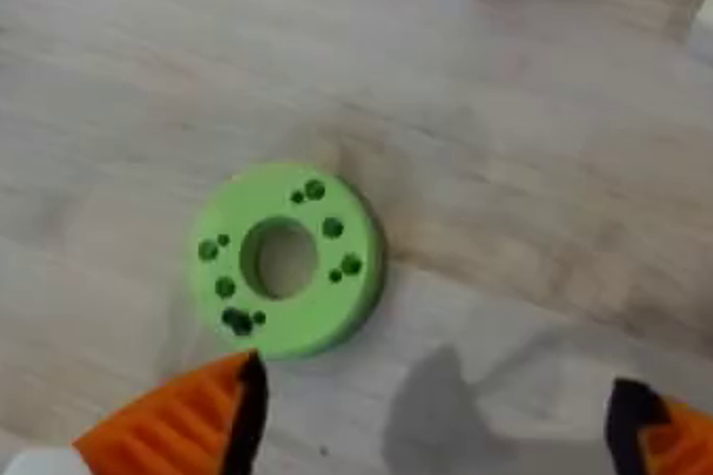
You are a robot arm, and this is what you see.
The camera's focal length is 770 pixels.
To grasp the green disc at <279, 195>, the gripper must open about 9.0 cm.
